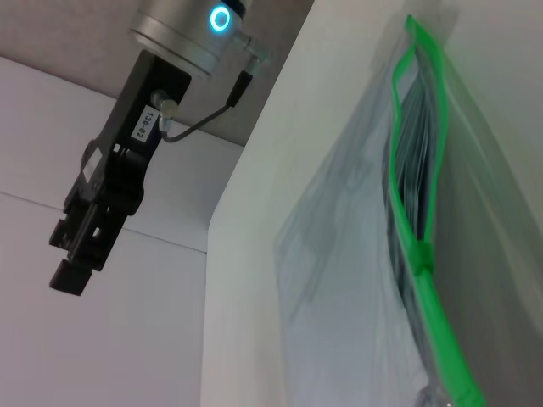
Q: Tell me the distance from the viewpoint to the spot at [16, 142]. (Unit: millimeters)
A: 933 millimeters
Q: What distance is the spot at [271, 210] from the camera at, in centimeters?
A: 67 centimeters
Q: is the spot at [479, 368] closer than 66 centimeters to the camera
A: yes
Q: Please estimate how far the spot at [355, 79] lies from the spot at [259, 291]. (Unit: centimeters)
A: 27 centimeters
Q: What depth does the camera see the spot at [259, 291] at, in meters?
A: 0.62 meters
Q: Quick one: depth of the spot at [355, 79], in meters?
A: 0.52 meters
